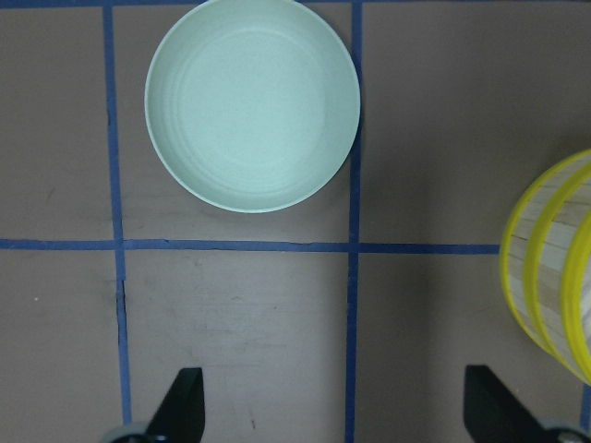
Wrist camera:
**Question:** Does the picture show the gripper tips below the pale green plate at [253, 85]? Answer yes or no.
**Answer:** Yes.

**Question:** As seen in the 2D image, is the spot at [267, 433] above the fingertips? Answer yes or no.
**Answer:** No.

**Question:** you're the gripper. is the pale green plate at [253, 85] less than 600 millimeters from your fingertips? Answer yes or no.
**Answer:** Yes.

